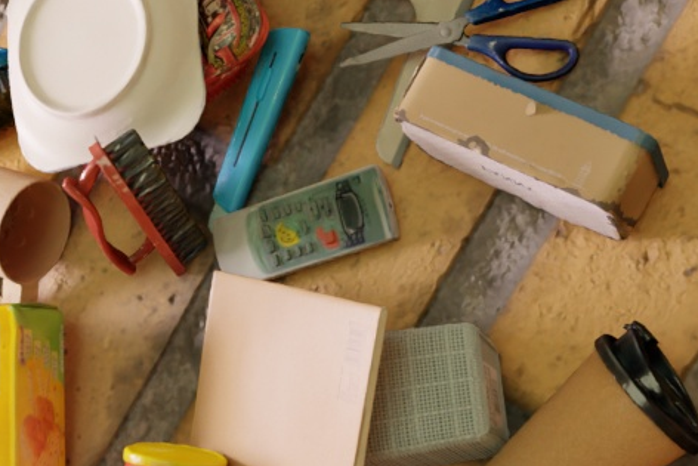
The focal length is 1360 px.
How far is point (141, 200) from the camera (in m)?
0.942
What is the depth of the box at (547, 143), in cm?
89.1
